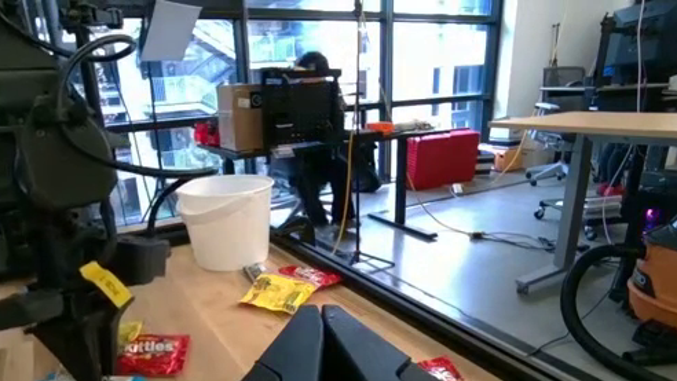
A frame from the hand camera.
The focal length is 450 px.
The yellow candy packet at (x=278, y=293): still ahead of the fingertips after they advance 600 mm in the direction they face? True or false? False.
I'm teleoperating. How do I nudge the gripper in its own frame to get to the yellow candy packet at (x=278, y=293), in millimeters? left: 16; down: 186; forward: 392
